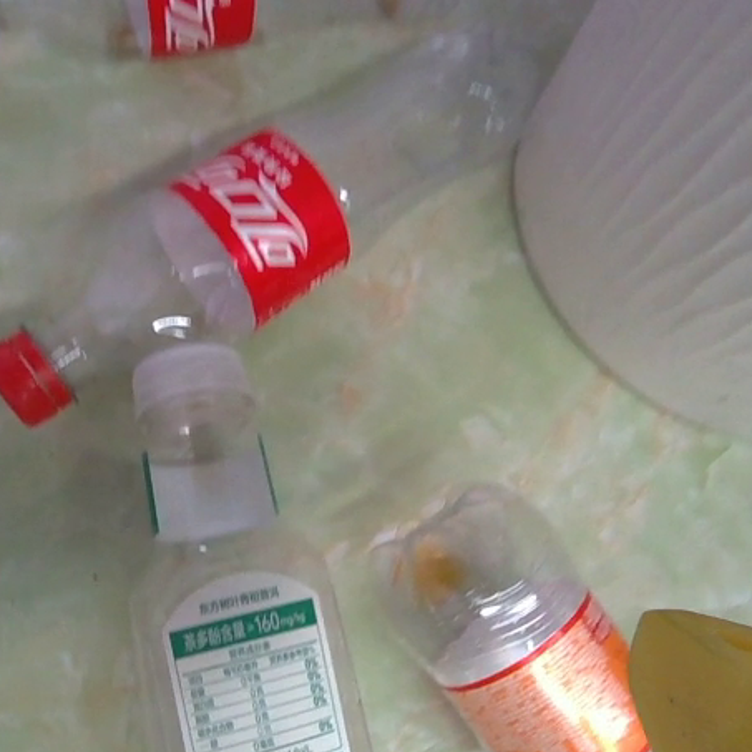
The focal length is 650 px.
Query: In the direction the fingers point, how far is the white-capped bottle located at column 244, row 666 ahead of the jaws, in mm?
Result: 46 millimeters or so.
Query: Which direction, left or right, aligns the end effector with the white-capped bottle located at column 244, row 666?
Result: Easy: left.
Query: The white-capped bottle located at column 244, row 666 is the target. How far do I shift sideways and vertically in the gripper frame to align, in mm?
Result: The gripper should go 16 millimeters left and 73 millimeters down.
